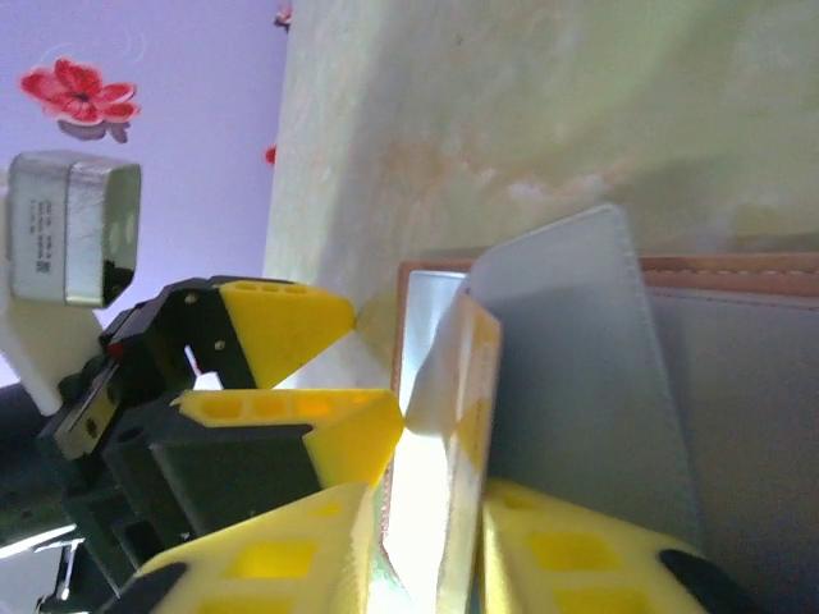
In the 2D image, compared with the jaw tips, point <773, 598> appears lower.
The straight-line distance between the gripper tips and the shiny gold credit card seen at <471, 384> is 0.024 meters.
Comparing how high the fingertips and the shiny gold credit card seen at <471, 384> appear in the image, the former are lower.
